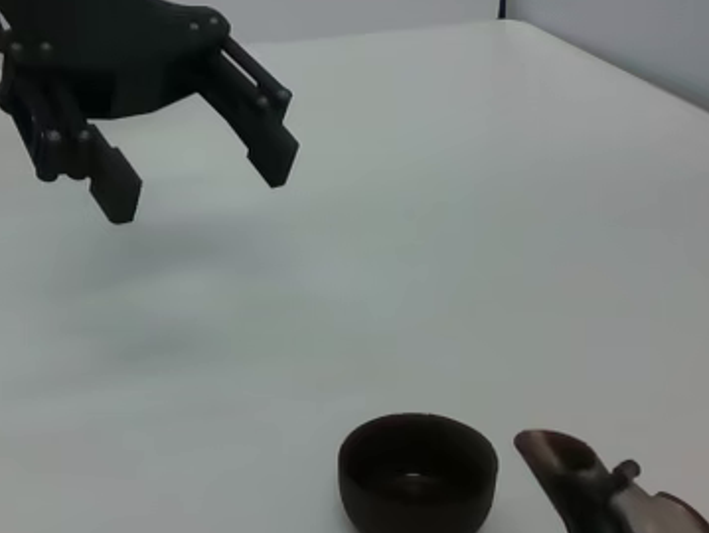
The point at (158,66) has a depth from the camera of 45 cm.
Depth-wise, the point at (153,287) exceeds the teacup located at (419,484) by 15 cm.
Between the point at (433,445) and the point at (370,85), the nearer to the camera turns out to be the point at (433,445).
